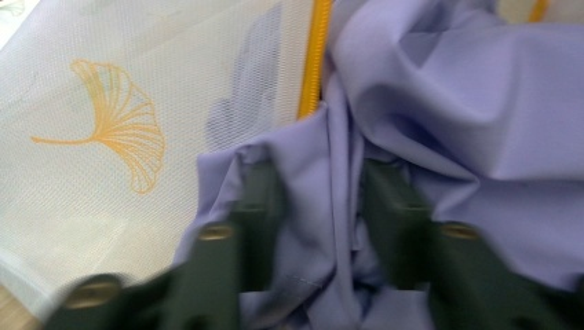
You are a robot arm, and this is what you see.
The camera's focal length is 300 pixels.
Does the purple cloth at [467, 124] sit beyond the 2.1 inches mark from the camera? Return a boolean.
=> True
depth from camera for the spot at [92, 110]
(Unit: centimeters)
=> Maybe 21.3 centimeters.
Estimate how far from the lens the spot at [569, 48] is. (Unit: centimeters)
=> The depth is 8.7 centimeters.
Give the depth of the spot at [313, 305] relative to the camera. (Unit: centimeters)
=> Depth: 9.5 centimeters.
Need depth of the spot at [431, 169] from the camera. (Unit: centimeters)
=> The spot at [431, 169] sits about 9.4 centimeters away.
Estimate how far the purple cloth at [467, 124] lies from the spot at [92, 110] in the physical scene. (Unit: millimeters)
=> Around 233 millimeters, point to point.
